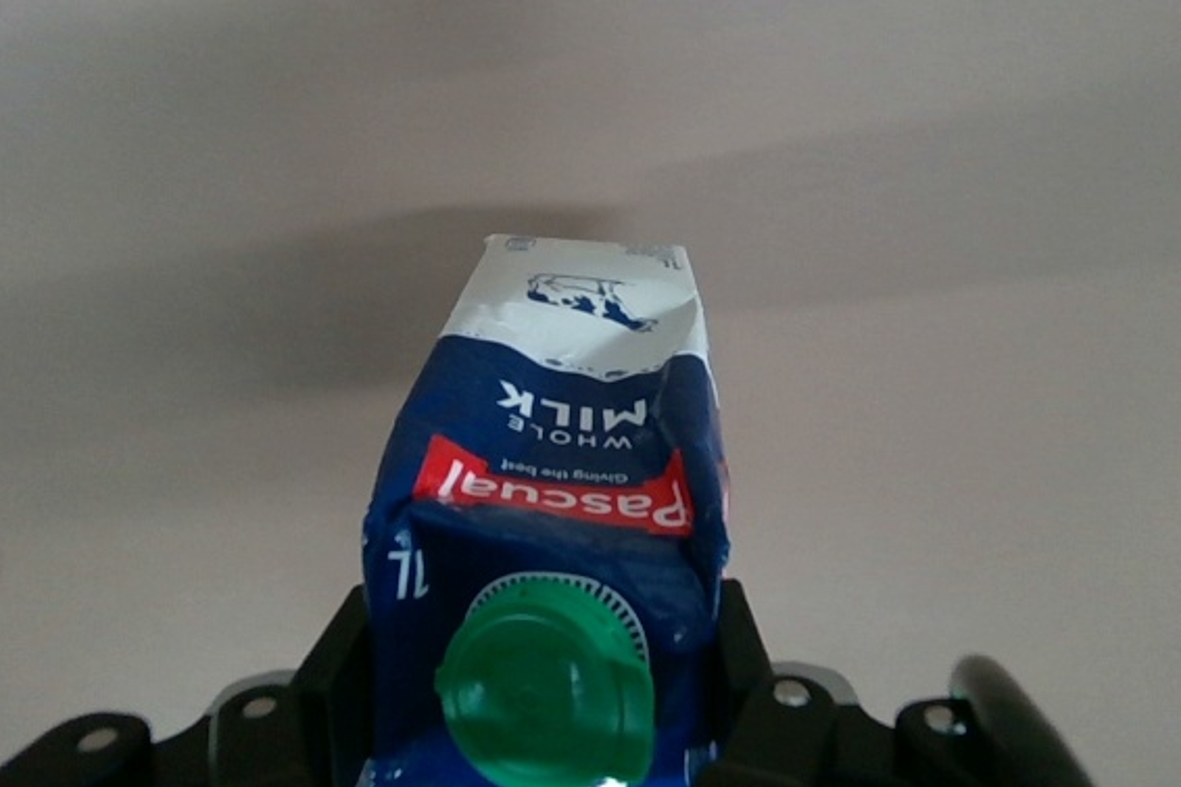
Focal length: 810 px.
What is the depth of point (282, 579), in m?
0.482
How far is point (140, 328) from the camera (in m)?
0.404
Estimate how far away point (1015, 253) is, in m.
0.404
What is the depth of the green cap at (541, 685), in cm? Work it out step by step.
Actual size ≈ 3.4 cm
Opposite edges: (443, 705), (648, 665)
Size in pixels = √((648 − 443)² + (705 − 665)²) = 209 px
Depth = focal length × actual size ÷ size in pixels = 810 × 3.4 ÷ 209 = 13.2 cm
